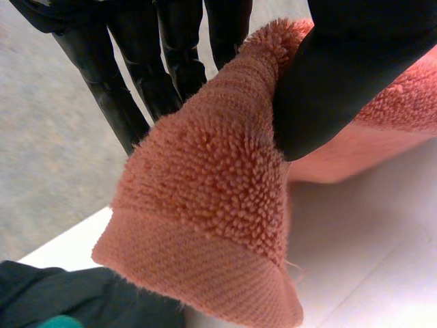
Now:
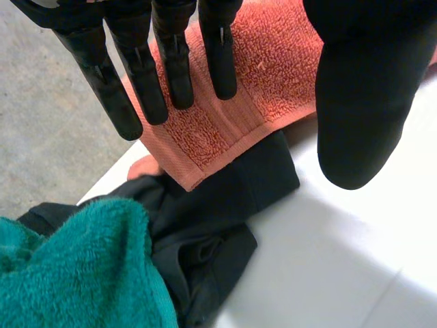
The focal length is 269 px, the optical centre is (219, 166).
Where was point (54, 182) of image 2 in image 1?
[18, 229]
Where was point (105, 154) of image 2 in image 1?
[74, 212]
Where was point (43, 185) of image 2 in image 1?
[8, 230]
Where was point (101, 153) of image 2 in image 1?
[70, 211]
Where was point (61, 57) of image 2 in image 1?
[62, 130]
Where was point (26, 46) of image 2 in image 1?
[36, 117]
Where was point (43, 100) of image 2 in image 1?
[34, 160]
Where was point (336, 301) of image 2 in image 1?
out of view
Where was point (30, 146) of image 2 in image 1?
[8, 195]
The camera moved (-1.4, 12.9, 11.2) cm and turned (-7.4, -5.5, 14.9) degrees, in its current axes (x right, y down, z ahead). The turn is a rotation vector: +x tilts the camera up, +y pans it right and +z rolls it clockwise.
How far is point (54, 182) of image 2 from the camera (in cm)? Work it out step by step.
Match in image 1: (18, 229)
Lens distortion: small
Corrected for the turn = (18, 229) rotated by (7.4, 5.5, -14.9) degrees = (77, 233)
Disparity in y = 233 - 182 = 51 px
Pixels from centre = 233 - 166 = 67 px
Depth = (focal length · move down - pixels from centre · move ahead) / disparity = (269 · 12.9 - 67 · 11.2) / 51 = (3470.1 - 750.4) / 51 = 2719.7 / 51 = 53.3 cm
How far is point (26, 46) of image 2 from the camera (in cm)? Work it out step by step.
Match in image 1: (36, 117)
Lens distortion: small
Corrected for the turn = (36, 117) rotated by (7.4, 5.5, -14.9) degrees = (58, 129)
Disparity in y = 129 - 46 = 83 px
Pixels from centre = 129 - 166 = -37 px
Depth = (focal length · move down - pixels from centre · move ahead) / disparity = (269 · 12.9 - (-37) · 11.2) / 83 = (3470.1 - (-414.4)) / 83 = 3884.5 / 83 = 46.8 cm
